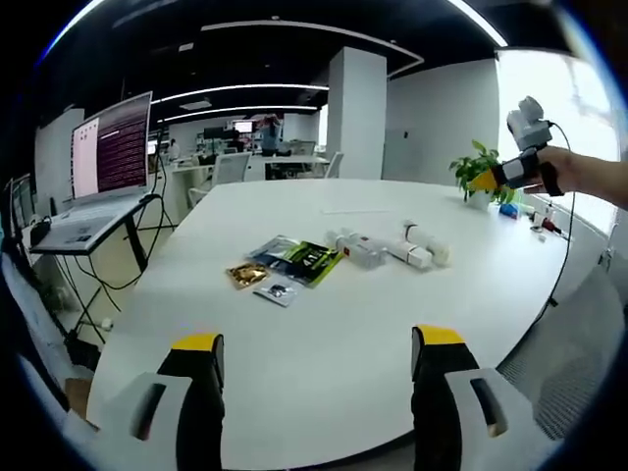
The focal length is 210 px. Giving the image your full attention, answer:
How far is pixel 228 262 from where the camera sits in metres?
0.369

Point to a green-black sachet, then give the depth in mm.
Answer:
(309, 261), 380 mm

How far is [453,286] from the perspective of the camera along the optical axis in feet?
1.034

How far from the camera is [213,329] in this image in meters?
0.225

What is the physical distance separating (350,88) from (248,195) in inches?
106.76

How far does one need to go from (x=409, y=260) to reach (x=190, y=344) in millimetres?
377

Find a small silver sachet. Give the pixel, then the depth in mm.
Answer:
(278,290), 304 mm

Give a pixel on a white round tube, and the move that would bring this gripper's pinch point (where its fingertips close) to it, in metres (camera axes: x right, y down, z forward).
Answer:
(427, 241), offset (0.238, -0.036, 0.279)

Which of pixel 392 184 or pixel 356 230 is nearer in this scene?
pixel 356 230

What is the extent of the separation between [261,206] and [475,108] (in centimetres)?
297.7

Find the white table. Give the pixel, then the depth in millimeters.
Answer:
[324,334], 236 millimeters

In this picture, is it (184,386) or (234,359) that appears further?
(234,359)

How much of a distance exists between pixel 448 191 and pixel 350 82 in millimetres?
2352

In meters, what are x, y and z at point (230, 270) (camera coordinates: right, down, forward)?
(-0.157, 0.063, 0.344)

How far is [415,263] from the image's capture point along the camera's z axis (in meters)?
0.361

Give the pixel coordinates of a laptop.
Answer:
(98, 167)

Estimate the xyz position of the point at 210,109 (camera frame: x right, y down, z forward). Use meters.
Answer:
(-3.164, -3.706, 4.694)

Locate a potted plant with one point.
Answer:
(478, 172)

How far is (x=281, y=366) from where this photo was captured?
0.190 m

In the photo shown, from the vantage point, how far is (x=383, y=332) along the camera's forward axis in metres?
0.236

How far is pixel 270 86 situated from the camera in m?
4.222

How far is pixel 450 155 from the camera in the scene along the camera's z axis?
7.838ft

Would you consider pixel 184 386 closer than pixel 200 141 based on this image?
Yes
